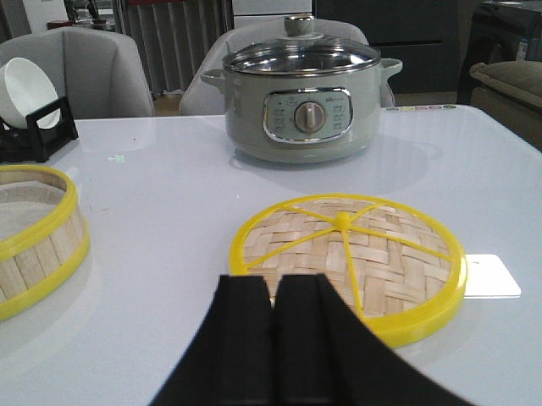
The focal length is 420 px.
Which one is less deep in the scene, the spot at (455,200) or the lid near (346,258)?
The lid near (346,258).
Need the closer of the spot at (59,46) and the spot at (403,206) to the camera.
The spot at (403,206).
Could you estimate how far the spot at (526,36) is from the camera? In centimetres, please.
Around 161.8 centimeters.
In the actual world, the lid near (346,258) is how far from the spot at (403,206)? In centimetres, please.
Around 13.6 centimeters.
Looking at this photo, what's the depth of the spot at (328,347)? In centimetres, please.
Around 8.7 centimeters.
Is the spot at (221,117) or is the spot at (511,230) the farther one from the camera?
The spot at (221,117).
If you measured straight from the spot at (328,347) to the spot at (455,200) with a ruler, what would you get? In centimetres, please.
Around 48.0 centimeters.
